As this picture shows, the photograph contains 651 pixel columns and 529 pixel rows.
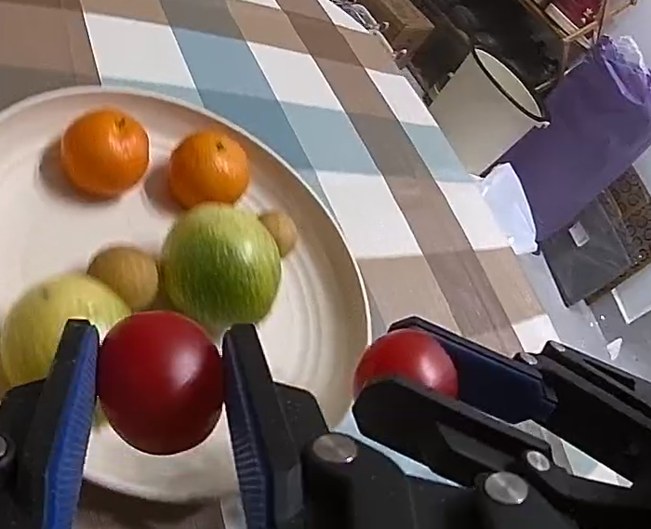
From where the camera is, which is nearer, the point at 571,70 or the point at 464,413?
the point at 464,413

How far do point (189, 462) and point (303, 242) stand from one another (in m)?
0.14

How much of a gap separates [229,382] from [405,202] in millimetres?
308

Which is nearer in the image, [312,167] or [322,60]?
[312,167]

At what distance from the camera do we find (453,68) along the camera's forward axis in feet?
5.12

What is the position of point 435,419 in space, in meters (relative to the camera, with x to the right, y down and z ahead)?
(0.030, 0.039, 0.142)

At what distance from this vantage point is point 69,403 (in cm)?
9.0

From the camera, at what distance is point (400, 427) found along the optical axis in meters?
0.14

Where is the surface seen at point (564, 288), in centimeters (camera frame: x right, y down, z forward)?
(68.8, 8.5, 153.3)

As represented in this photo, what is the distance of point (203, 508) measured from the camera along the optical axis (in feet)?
0.68

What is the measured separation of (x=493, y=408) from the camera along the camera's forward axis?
17.6 centimetres

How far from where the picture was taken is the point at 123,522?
0.18 meters

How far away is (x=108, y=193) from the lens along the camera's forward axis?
24.1 cm

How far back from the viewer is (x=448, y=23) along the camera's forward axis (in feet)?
5.09

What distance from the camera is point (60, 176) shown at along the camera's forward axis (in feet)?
0.79

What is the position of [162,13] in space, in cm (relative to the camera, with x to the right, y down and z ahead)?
(-11.1, -18.1, 37.1)

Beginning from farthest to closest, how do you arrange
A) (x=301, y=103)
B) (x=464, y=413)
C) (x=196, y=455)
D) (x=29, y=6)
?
(x=301, y=103), (x=29, y=6), (x=196, y=455), (x=464, y=413)

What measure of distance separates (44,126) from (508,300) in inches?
13.41

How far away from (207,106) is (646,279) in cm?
153.5

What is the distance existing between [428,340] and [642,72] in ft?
4.52

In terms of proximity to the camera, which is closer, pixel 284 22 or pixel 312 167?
pixel 312 167

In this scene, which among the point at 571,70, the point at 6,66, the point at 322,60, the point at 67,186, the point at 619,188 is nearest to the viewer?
the point at 67,186

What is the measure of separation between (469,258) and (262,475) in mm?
356
